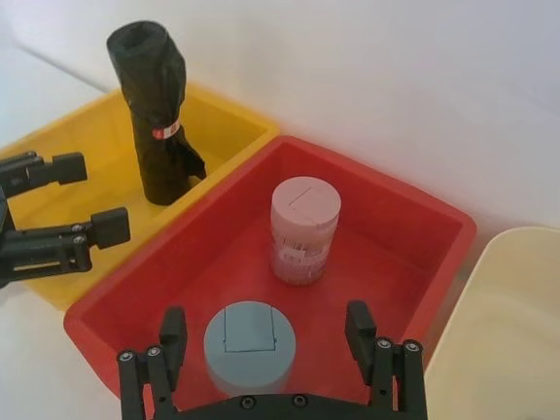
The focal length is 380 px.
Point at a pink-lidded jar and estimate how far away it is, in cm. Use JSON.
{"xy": [305, 208], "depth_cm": 26.9}
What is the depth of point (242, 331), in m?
0.205
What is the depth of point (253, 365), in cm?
19.5
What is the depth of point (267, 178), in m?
0.346
